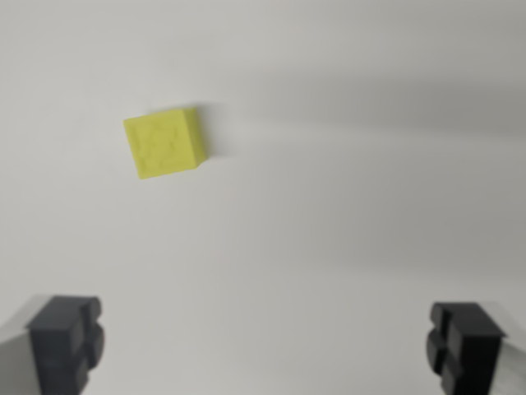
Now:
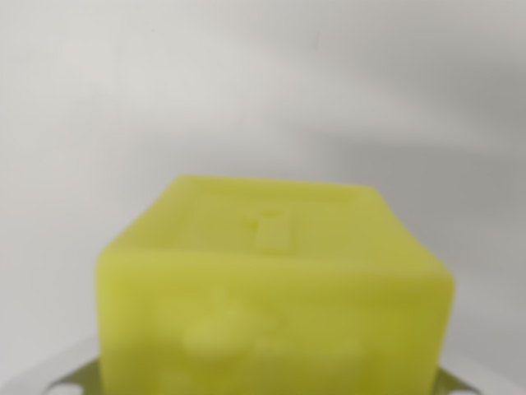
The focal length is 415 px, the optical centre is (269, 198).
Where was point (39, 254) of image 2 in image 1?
[76, 201]
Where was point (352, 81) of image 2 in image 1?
[195, 75]
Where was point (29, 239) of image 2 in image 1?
[69, 194]
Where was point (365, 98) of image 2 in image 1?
[204, 81]
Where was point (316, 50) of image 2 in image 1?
[174, 66]
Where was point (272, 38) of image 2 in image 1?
[152, 66]
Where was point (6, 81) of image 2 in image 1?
[42, 118]
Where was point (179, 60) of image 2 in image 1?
[114, 88]
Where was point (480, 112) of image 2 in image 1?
[260, 73]
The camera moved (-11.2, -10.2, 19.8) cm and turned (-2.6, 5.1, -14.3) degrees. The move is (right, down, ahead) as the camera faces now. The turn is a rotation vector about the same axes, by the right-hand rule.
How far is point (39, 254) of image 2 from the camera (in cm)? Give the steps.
Same point in image 1: (76, 201)
Lens distortion: small
Without the rotation = (76, 201) rotated by (2.6, -5.1, 14.3) degrees = (37, 127)
Disparity in y = 127 - 254 = -127 px
Pixels from centre = 127 - 198 = -71 px
Depth = (focal length * move down - pixels from centre * move ahead) / disparity = (415 * (-10.2) - (-71) * 19.8) / (-127) = (-4233 - (-1405.8)) / (-127) = -2827.2 / (-127) = 22.3 cm
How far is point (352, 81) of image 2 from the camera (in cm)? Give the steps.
Same point in image 1: (195, 75)
Lens distortion: small
Without the rotation = (195, 75) rotated by (2.6, -5.1, 14.3) degrees = (192, 32)
Disparity in x = 192 - 352 = -160 px
Pixels from centre = 192 - 269 = -77 px
Depth = (focal length * move right - pixels from centre * move ahead) / disparity = (415 * (-11.2) - (-77) * 19.8) / (-160) = (-4648 - (-1524.6)) / (-160) = -3123.4 / (-160) = 19.5 cm
